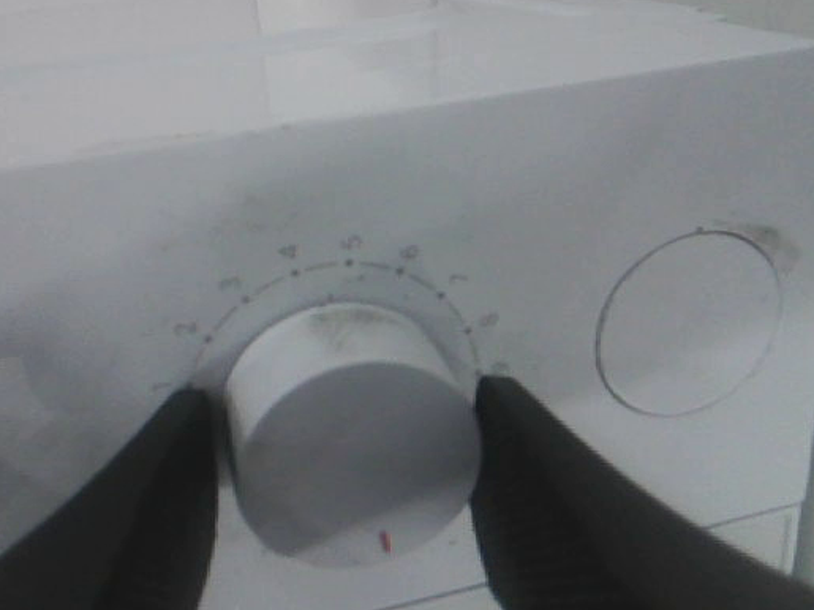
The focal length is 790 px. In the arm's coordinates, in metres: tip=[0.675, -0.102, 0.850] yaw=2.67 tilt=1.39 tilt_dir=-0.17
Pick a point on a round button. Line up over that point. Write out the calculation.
Round button: at (689, 323)
Where the gripper would land: (324, 444)
Error right in the image ~ -0.010 m (as if seen from straight overhead; perspective puts the point's pixel right of the landing spot)
Error up in the image ~ 0.006 m
Image right, in the arm's axes = (cos(yaw), sin(yaw)) = (cos(2.67), sin(2.67)) = (-0.891, 0.454)
Image up, in the arm's axes = (-sin(yaw), cos(yaw)) = (-0.454, -0.891)
Move = error right * image right + error up * image up = -0.010 * (-0.891, 0.454) + 0.006 * (-0.454, -0.891) = (0.006, -0.010) m
Goal = tip + move = (0.675, -0.102) + (0.006, -0.010) = (0.681, -0.112) m
Distance to move = sqrt(0.006**2 + (-0.010)**2) = 0.012 m
Already lined up (within 0.02 m)? 0.012 < 0.02, so yes
